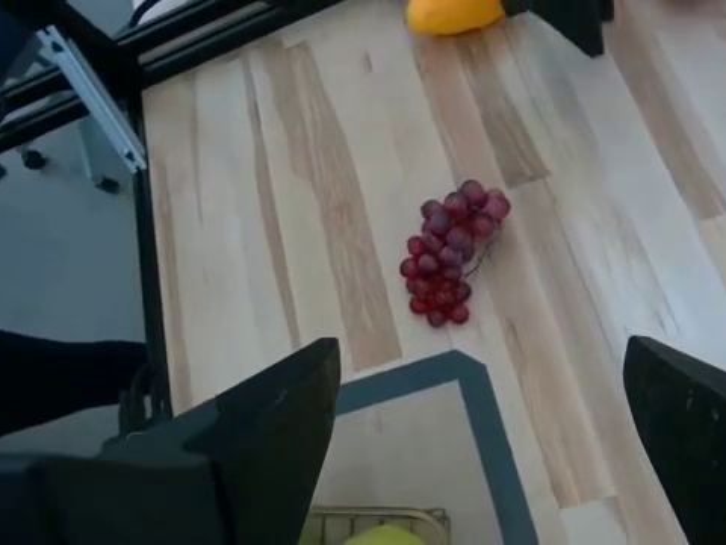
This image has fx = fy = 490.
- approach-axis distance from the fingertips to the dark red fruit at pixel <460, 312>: 0.281 m
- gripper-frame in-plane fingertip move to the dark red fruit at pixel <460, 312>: right 0.008 m; down 0.118 m
